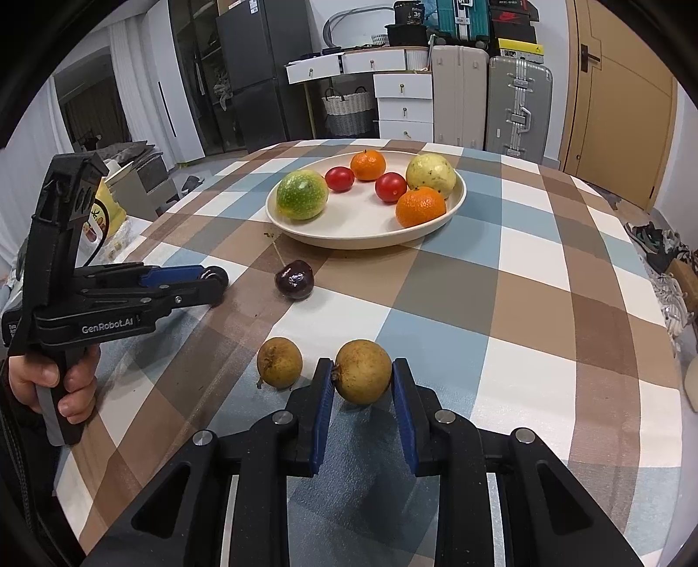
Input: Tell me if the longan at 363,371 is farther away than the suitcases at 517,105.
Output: nope
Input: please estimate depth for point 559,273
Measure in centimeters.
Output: Estimated at 19.2 centimeters.
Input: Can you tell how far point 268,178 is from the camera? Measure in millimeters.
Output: About 382 millimeters from the camera.
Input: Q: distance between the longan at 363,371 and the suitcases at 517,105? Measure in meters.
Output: I get 1.791 meters.
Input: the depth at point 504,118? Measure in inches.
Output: About 46.3 inches from the camera.
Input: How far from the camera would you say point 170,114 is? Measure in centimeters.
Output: Point 170,114 sits about 207.0 centimeters away.
